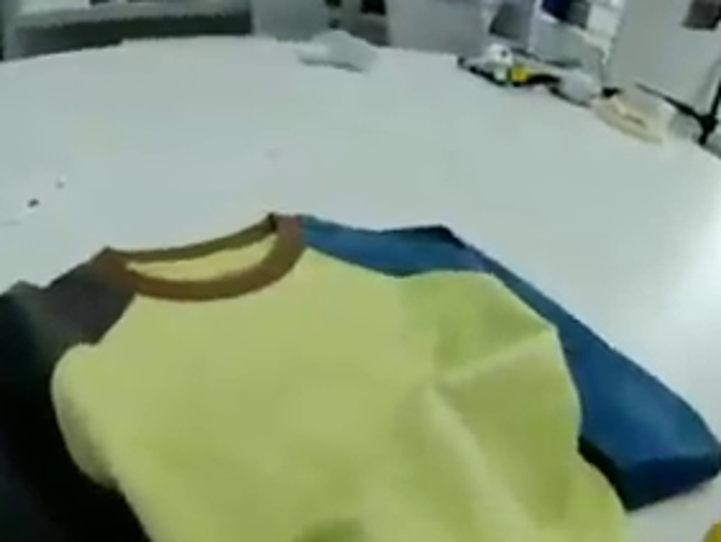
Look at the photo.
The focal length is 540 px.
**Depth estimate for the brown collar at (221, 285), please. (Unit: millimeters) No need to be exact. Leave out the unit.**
305

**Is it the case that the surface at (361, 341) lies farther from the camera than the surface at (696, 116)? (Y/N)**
N

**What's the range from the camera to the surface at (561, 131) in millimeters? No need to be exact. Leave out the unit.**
913

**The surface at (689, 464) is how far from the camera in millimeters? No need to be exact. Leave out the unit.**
246

